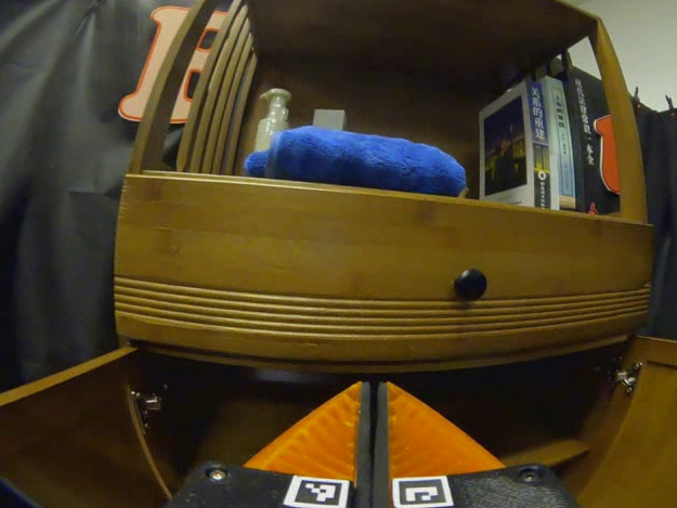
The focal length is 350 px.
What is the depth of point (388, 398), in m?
0.12
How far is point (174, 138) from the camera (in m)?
0.56
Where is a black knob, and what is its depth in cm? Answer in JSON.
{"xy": [468, 283], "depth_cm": 24.5}
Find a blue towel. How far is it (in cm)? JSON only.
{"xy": [323, 156], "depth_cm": 27.5}
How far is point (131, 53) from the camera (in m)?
0.52
